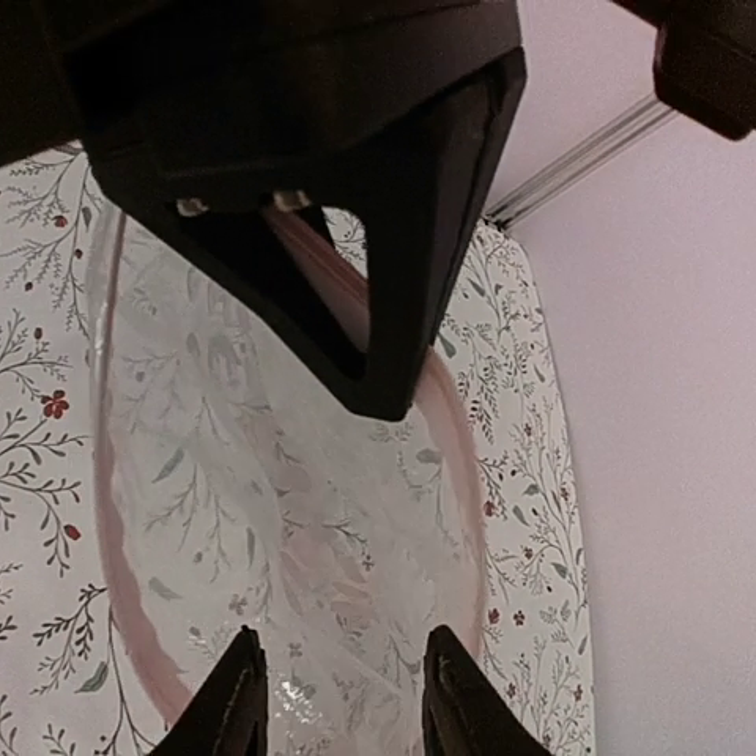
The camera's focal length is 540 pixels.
Is the point at [118, 567] still farther away than 30cm along the line the tool tip is pointing?
Answer: no
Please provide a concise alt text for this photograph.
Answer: A black gripper is positioned above a translucent, pink-edged object on a floral-patterned surface.
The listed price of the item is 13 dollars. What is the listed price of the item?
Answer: The listed price of the item is 13 dollars.
What lateral correction lines the TCP up with the point at [118, 567], in cm?
Answer: left by 13.6
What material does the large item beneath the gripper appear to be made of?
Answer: It appears to be made of translucent plastic.
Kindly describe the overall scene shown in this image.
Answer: The view looks past dark gripper parts at the top and bottom of the frame towards a see-through, rounded object with a pinkish edge. The object rests on a white surface decorated with leafy sprigs and small red flowers. A plain, pale pinkish-grey area occupies the right side.
